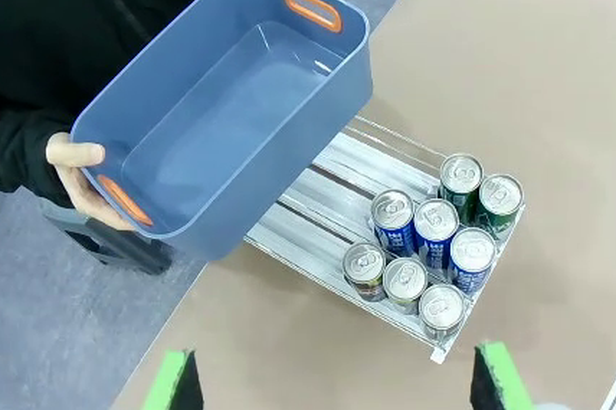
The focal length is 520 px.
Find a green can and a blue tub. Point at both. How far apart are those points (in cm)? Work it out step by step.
Green can: at (500, 192), depth ≈ 58.3 cm
Blue tub: at (225, 108), depth ≈ 56.7 cm
Offset in the image plane ≈ 32.8 cm
Depth offset = 58.3 - 56.7 = 1.6 cm
Distance = sqrt(offset in the image plane^2 + depth offset^2) = sqrt(32.8^2 + 1.6^2) = 32.8 cm
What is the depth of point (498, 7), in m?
0.852
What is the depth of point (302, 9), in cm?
53.3
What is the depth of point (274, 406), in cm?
67.2
